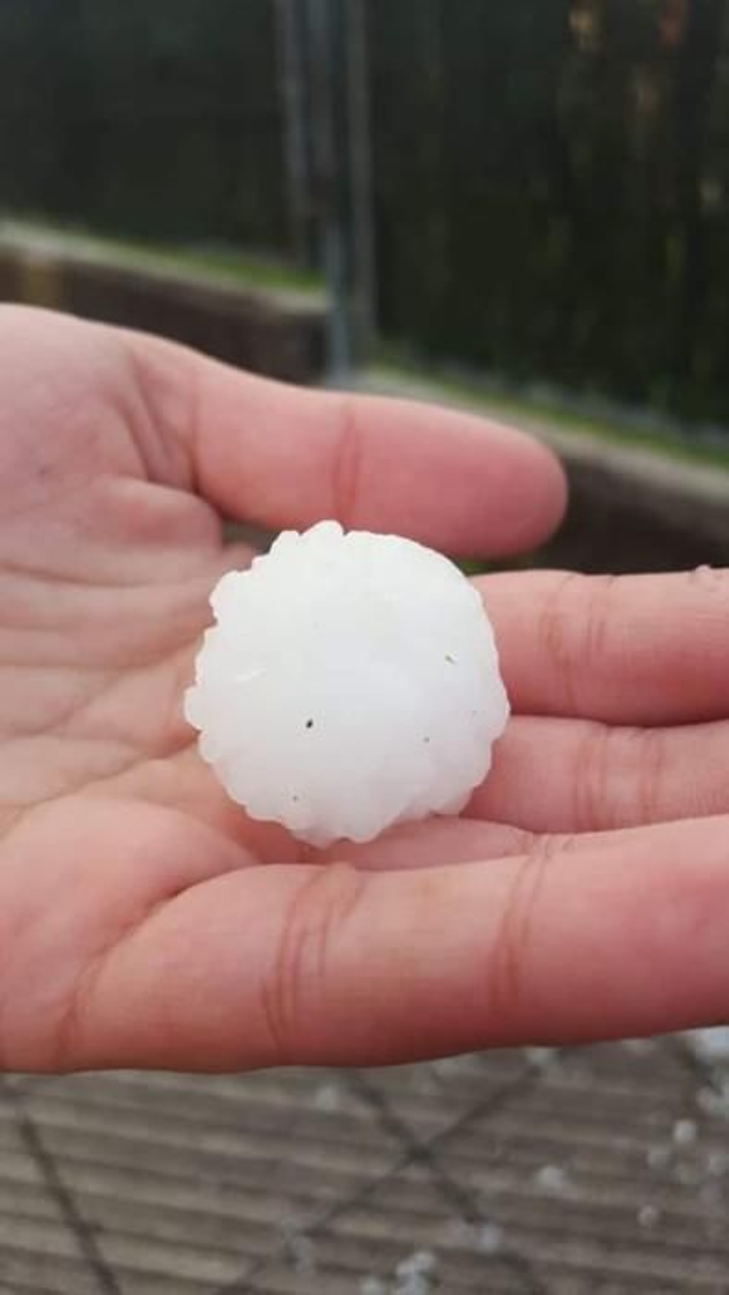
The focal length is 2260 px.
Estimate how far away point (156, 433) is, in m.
0.35
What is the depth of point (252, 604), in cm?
29.4
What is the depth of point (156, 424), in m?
0.35
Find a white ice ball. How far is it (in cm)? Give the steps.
Pixel: (348, 685)
Edge pixels: (197, 678), (504, 692)
Apparent span = √((504 − 197)² + (692 − 678)²) = 307 px
Physical span ≈ 3.9 cm
Depth = focal length × physical span / apparent span = 2260 × 3.9 / 307 = 28.7 cm
